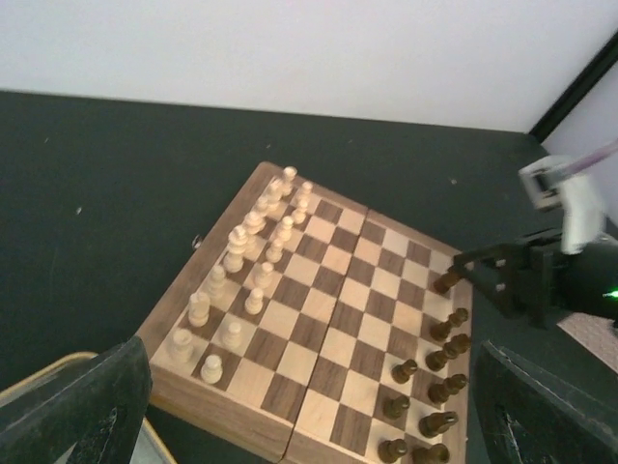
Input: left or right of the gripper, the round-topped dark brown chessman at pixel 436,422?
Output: right
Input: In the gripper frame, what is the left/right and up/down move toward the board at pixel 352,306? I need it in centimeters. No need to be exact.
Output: right by 4 centimeters, down by 15 centimeters
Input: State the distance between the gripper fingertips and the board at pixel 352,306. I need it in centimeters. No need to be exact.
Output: 28 centimeters
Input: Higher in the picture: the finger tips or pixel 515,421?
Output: the finger tips
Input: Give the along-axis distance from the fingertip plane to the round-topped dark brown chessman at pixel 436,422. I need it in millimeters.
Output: 131 millimeters
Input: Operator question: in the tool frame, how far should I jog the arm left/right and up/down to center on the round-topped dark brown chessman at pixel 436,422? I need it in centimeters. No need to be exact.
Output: right by 10 centimeters, down by 19 centimeters
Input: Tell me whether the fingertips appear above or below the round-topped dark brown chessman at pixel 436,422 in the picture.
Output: above
